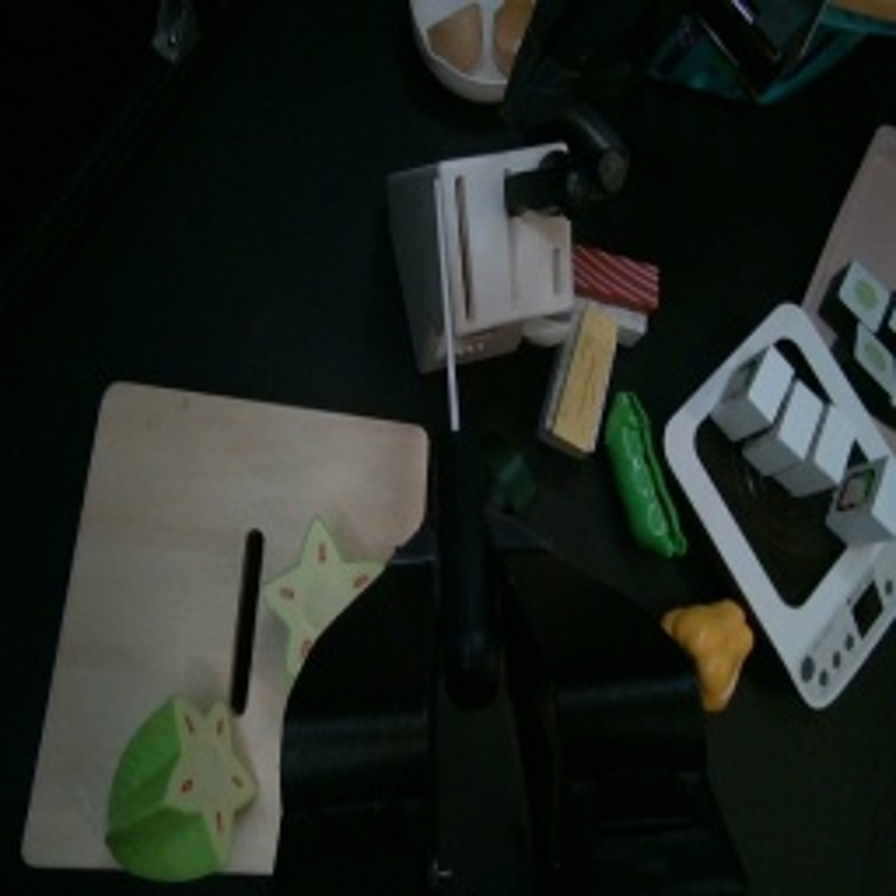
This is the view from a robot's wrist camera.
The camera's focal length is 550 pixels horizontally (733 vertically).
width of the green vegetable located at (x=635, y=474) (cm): 3.3
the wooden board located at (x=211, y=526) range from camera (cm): 22.9
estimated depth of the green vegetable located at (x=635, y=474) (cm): 34.9
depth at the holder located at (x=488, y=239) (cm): 26.4
